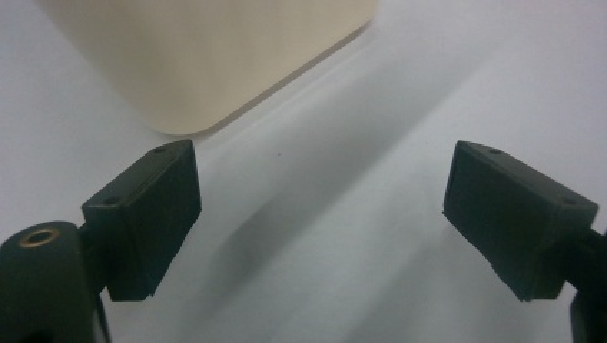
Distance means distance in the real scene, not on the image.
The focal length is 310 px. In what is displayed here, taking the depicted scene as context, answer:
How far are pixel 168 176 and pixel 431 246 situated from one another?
84 millimetres

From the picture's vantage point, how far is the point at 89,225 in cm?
6.2

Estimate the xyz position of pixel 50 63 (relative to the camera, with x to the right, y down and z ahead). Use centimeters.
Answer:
(-13.0, -5.6, 16.0)

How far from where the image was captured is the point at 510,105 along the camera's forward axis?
0.13 metres

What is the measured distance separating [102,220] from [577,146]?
15.9 cm

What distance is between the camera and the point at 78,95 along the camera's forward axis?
0.15 m

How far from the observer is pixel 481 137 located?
0.12 m

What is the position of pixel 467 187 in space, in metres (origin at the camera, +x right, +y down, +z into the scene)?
(0.046, 0.005, 0.085)

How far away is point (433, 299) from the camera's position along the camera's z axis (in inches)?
3.72

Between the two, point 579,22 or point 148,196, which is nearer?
point 148,196

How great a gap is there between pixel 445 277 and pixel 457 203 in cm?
2.6

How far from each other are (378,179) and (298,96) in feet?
0.17

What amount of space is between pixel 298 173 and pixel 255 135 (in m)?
0.03

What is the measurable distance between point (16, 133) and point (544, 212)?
0.19 m

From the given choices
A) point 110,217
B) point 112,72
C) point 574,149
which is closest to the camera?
point 110,217

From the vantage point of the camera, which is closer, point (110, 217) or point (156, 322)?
point (110, 217)

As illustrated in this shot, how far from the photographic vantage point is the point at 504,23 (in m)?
0.16

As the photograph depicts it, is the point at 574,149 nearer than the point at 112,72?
No

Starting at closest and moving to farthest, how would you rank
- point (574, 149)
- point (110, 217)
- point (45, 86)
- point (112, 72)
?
point (110, 217) → point (112, 72) → point (574, 149) → point (45, 86)

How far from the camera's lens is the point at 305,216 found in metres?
0.11

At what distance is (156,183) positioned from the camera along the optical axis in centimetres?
7.3

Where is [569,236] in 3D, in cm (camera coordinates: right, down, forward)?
(5.6, 1.4, 6.4)

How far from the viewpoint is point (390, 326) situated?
0.299ft
